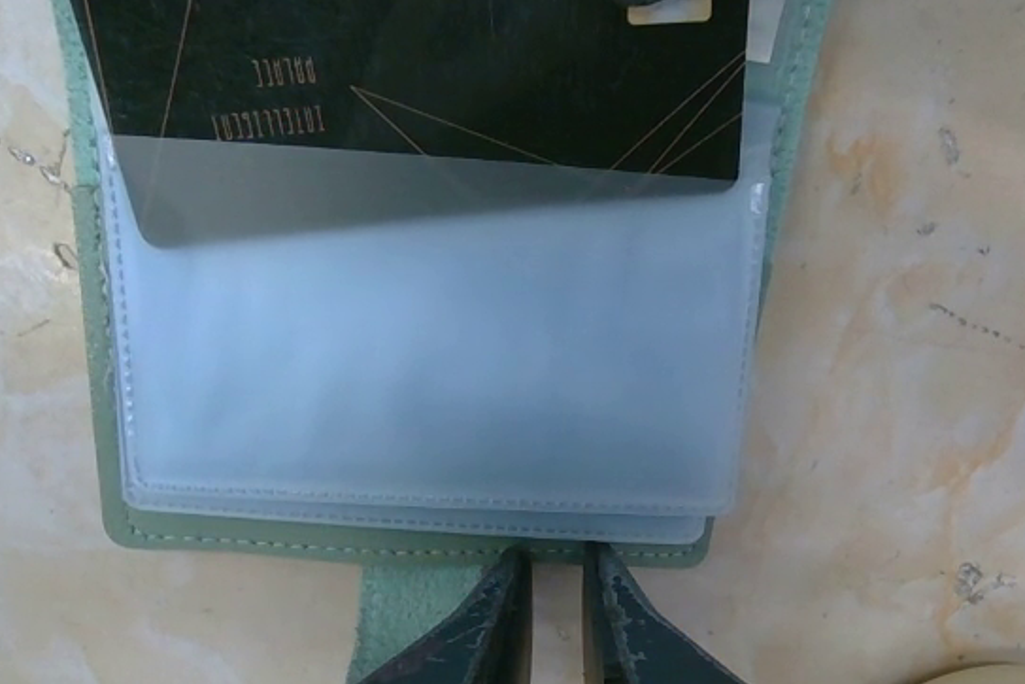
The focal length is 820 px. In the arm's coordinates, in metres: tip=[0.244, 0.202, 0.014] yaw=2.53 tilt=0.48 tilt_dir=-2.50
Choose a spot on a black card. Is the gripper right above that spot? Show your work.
Black card: pixel (503, 74)
Spot straight below the gripper: (556, 560)
Gap right in the image ~ -0.007 m
Gap up in the image ~ 0.080 m
Image right, in the arm's axes = (cos(yaw), sin(yaw)) = (cos(2.53), sin(2.53)) = (-0.819, 0.574)
Image up, in the arm's axes = (-sin(yaw), cos(yaw)) = (-0.574, -0.819)
Move = gap right * image right + gap up * image up = -0.007 * (-0.819, 0.574) + 0.080 * (-0.574, -0.819) = (-0.040, -0.070) m
Target = tip + move = (0.244, 0.202) + (-0.040, -0.070) = (0.204, 0.132) m
Length of the move = sqrt((-0.040)**2 + (-0.070)**2) = 0.081 m
Lined up (within 0.02 m)? 0.081 >= 0.02, so no
